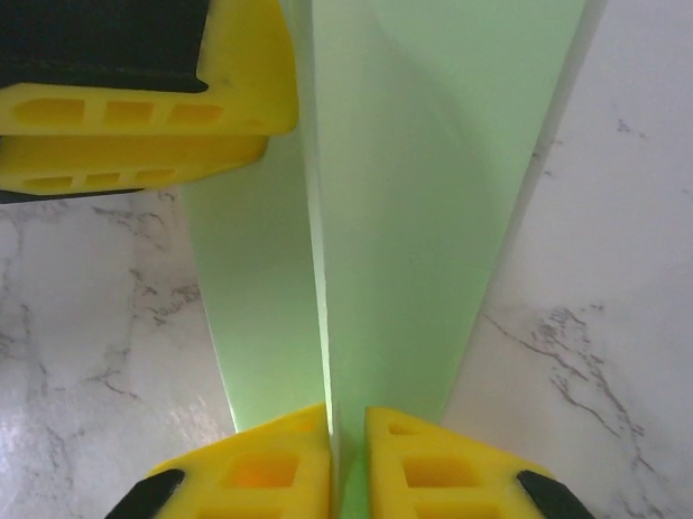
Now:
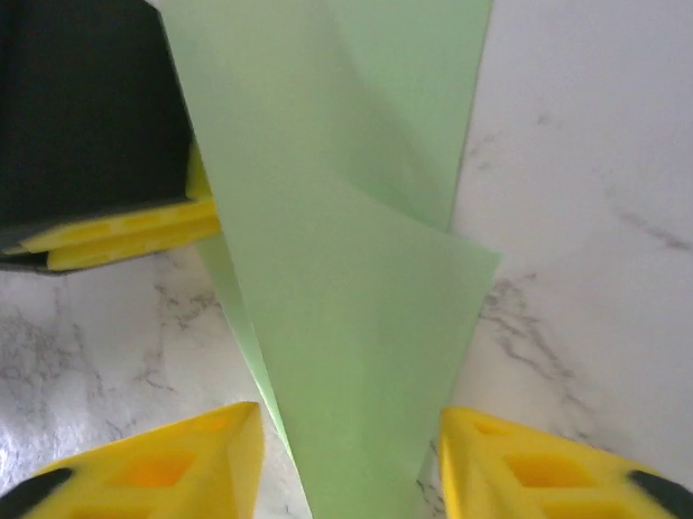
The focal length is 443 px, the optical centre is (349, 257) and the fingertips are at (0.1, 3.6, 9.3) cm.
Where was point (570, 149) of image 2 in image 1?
[656, 164]
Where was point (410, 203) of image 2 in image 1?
[454, 205]
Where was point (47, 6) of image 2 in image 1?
out of view
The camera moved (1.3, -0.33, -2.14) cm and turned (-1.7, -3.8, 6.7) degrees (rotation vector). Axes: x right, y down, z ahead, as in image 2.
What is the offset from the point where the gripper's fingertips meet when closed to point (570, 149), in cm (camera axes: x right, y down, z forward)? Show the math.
Match in image 1: (656, 164)
Lens distortion: small
Corrected for the turn = (656, 164) rotated by (1.7, 3.8, -6.7) degrees = (690, 106)
Shift in x = 690 - 570 = 120 px
Pixels from centre = 690 - 349 = 341 px
Depth = (focal length · move right - pixels from centre · move ahead) / shift = (443 · 1.3 - 341 · (-2.14)) / 120 = (575.9 - (-729.74)) / 120 = 1305.64 / 120 = 10.9 cm
Right of the camera = (x - centre x) · depth / focal length = (570 - 349) · 10.9 / 443 = 5.4 cm
Down from the camera = (y - centre y) · depth / focal length = (149 - 257) · 10.9 / 443 = -2.7 cm
From the fingertips = (right, down, depth) - fingertips = (5.4, -2.7, 10.9) - (0.1, 3.6, 9.3) = (5.3, -6.3, 1.6) cm
Between the fingers? no
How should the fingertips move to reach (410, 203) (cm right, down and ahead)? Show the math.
Match in image 1: (454, 205)
Lens distortion: small
Corrected for the turn = (454, 205) rotated by (1.7, 3.8, -6.7) degrees = (478, 177)
Shift in x = 478 - 410 = 68 px
Pixels from centre = 478 - 349 = 129 px
Depth = (focal length · move right - pixels from centre · move ahead) / shift = (443 · 1.3 - 129 · (-2.14)) / 68 = (575.9 - (-276.06)) / 68 = 851.96 / 68 = 12.5 cm
Right of the camera = (x - centre x) · depth / focal length = (410 - 349) · 12.5 / 443 = 1.7 cm
Down from the camera = (y - centre y) · depth / focal length = (203 - 257) · 12.5 / 443 = -1.5 cm
From the fingertips = (right, down, depth) - fingertips = (1.7, -1.5, 12.5) - (0.1, 3.6, 9.3) = (1.6, -5.1, 3.2) cm
Between the fingers? no
